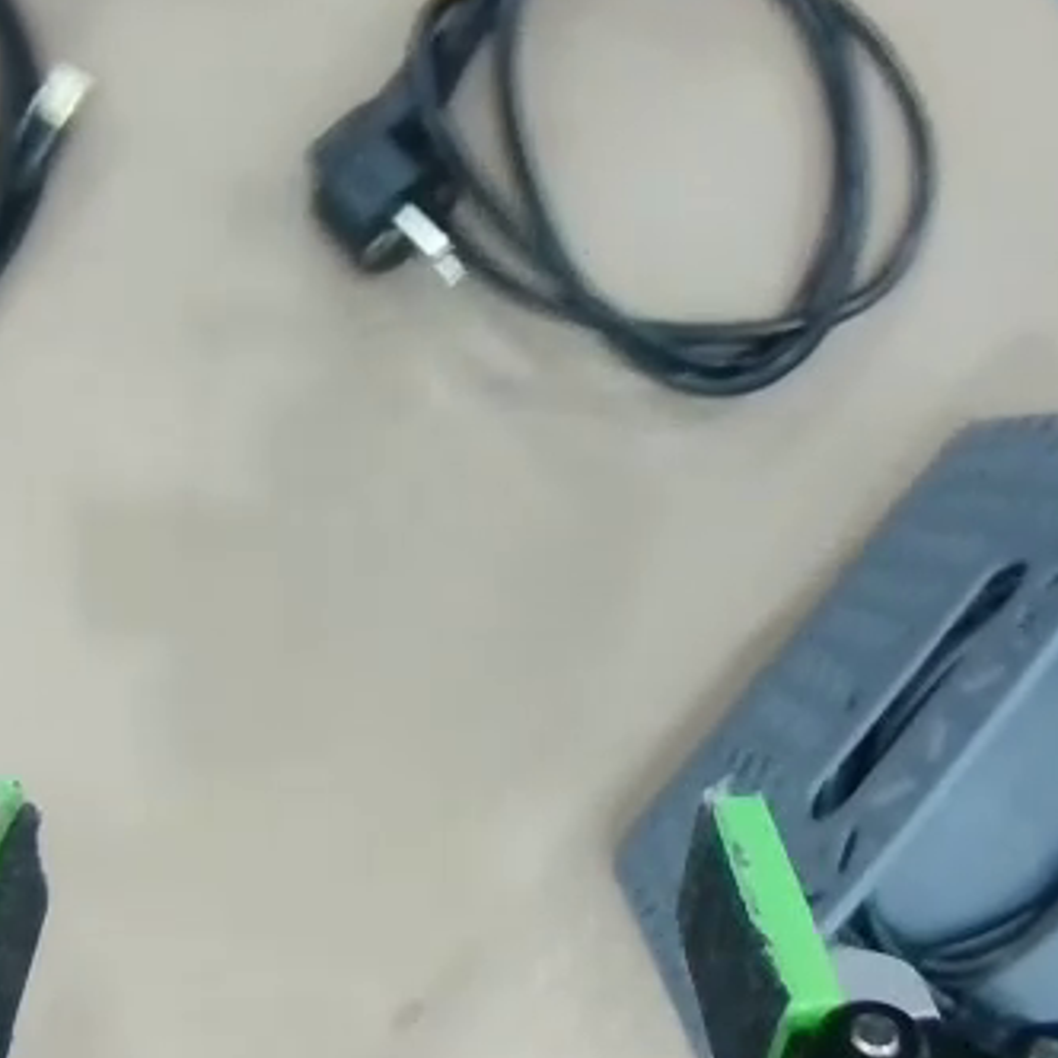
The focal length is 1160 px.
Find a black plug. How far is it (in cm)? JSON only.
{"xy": [377, 195], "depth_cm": 29.4}
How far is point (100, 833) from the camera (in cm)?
33.5
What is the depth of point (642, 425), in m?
0.344
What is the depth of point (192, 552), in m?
0.331
